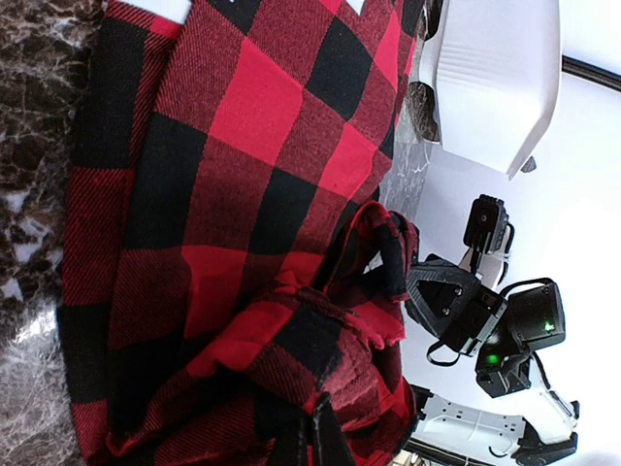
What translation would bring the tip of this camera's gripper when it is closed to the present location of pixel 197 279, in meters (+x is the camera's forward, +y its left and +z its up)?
(0.020, 0.039, 0.038)

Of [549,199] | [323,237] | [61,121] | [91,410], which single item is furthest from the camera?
[549,199]

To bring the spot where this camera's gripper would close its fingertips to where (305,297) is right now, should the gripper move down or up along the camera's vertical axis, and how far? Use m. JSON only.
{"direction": "up", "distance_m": 0.029}

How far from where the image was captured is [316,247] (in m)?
0.184

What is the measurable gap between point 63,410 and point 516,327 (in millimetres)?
382

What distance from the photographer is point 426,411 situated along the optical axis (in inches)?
19.46

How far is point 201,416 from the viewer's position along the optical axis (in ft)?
0.307

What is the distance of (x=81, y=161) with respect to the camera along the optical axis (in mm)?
67

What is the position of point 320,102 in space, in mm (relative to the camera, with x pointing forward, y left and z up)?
(136, -8, 57)

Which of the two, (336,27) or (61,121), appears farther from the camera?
(336,27)

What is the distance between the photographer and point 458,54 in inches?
12.87

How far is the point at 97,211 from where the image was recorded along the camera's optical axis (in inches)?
2.94

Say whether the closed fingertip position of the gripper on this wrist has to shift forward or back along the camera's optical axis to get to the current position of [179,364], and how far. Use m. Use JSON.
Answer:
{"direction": "forward", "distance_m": 0.024}

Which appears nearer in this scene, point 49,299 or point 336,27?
point 49,299

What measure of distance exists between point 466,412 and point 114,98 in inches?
24.90

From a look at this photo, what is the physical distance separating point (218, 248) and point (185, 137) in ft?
0.145

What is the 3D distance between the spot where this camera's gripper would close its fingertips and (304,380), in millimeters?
11

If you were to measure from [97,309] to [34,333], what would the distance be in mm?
21

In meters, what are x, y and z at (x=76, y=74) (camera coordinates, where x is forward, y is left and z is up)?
(0.062, 0.056, 0.039)

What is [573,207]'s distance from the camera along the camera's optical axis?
0.559 m

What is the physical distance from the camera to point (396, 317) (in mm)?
191

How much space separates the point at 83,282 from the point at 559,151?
81.6cm

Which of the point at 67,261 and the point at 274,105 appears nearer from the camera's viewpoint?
the point at 67,261

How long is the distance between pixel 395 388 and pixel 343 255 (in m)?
0.090

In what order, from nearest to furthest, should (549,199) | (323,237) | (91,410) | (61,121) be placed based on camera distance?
(61,121) < (91,410) < (323,237) < (549,199)

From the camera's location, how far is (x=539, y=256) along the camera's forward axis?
604 millimetres

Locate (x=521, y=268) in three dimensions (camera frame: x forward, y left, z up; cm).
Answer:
(62.5, -48.6, -7.5)
